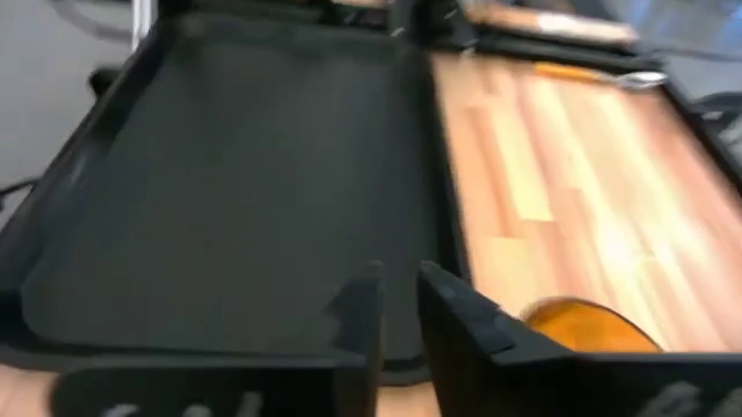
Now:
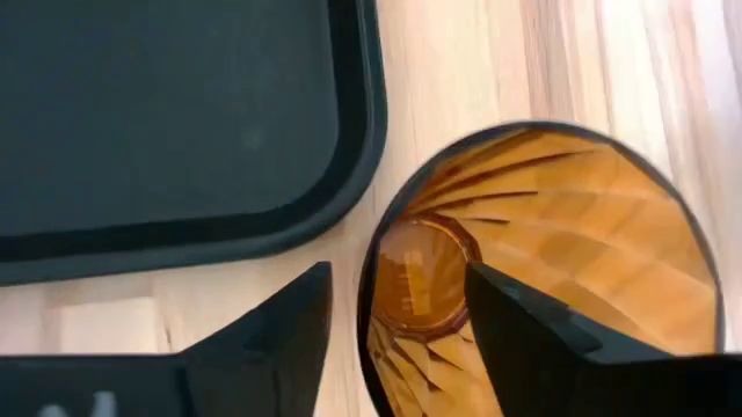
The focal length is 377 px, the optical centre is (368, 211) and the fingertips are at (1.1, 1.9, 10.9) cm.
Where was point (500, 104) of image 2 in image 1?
[538, 290]
